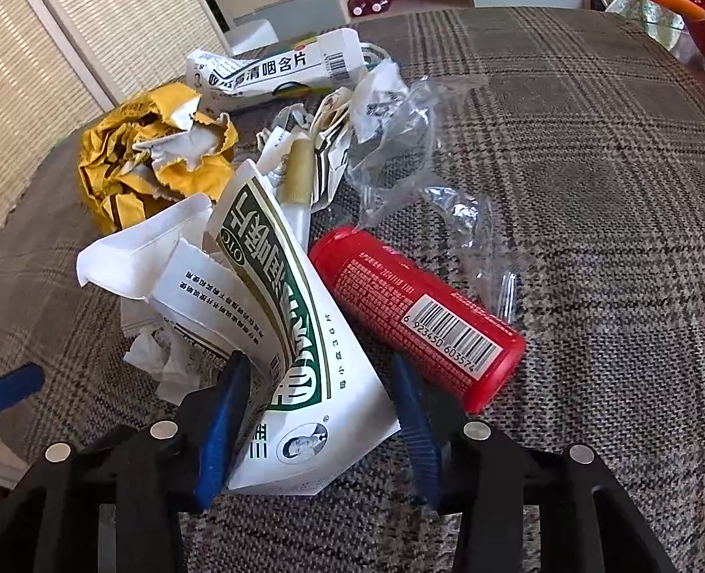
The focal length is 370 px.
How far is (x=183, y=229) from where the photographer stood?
117mm

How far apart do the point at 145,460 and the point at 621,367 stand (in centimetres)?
16.2

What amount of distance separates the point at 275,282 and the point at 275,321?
0.012 meters

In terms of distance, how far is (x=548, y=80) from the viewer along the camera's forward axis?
0.734 feet

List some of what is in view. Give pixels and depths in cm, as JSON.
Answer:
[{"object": "desk", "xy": [617, 175], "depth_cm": 16.3}, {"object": "white-and-green paper packet", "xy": [293, 331], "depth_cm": 9.4}]

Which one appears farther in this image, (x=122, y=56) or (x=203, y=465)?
(x=122, y=56)

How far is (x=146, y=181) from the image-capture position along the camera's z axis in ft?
0.455

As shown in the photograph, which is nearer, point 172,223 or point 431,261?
point 172,223

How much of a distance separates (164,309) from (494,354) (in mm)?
107

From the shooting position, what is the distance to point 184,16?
0.746 metres

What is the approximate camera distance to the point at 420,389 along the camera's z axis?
94 millimetres

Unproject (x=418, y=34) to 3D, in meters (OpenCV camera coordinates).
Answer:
(0.075, -0.258, 0.314)

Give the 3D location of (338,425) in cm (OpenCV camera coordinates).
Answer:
(-0.3, 3.8, 9.6)

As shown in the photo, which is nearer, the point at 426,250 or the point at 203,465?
the point at 203,465

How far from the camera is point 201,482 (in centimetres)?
6.5

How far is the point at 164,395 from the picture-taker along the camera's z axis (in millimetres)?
144

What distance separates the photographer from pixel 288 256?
0.309ft

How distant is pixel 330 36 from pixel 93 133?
0.623 feet
